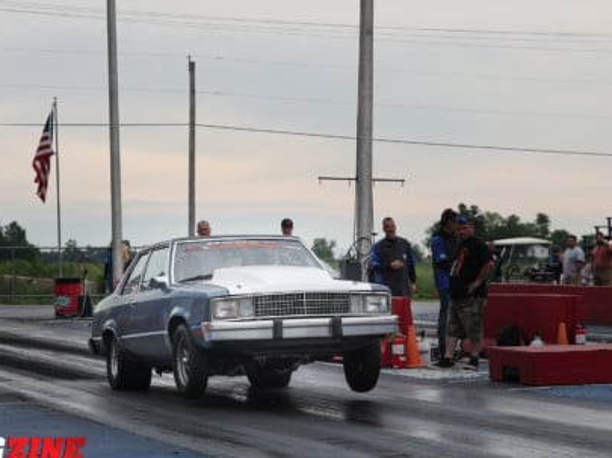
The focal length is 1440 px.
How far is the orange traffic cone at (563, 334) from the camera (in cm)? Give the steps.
Endpoints: (562, 321), (562, 345)
Real size ≈ 31.0 cm
Apparent size = 345 - 321 = 24 px
Depth = focal length * real size / apparent size = 1440 * 31.0 / 24 = 1860.0 cm
